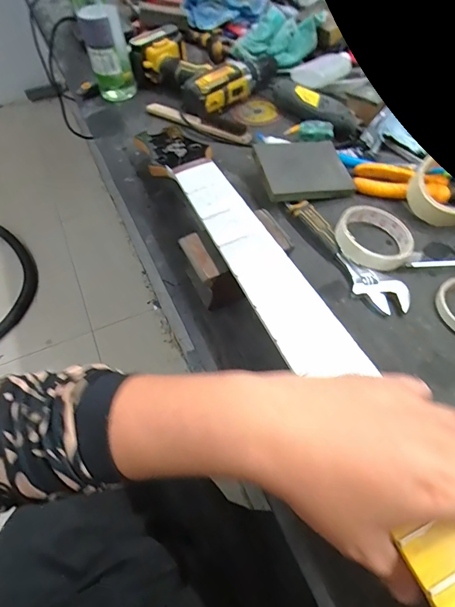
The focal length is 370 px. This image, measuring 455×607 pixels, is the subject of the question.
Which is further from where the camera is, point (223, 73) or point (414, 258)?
point (223, 73)

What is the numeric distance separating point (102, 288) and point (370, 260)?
117.7cm

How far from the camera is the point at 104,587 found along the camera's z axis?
0.387 metres

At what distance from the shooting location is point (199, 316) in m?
0.413

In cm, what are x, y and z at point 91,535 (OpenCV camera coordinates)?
(-16.5, 28.2, 45.5)

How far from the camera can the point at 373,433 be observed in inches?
8.17

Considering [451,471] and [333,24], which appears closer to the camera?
[451,471]

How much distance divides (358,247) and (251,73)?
16.14 inches

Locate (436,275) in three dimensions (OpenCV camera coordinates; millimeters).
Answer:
(235, -32, 422)

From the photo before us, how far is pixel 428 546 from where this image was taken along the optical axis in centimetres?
22.1

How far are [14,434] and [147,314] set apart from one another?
1088 millimetres

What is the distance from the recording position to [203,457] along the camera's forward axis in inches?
8.60

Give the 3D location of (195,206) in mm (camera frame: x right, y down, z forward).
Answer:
(-34, -103, 397)

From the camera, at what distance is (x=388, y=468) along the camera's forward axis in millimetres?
201

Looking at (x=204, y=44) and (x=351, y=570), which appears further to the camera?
(x=204, y=44)

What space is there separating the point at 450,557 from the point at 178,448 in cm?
16.9

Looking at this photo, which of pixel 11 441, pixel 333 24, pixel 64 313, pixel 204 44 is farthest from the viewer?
pixel 64 313

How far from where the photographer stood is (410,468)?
0.201 metres

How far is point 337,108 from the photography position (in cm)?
56.9

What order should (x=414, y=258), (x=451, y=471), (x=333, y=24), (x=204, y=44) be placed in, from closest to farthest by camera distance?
1. (x=451, y=471)
2. (x=414, y=258)
3. (x=333, y=24)
4. (x=204, y=44)

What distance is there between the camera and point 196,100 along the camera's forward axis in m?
0.604

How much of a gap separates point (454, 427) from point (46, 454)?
0.837 feet

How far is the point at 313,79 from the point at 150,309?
0.922m
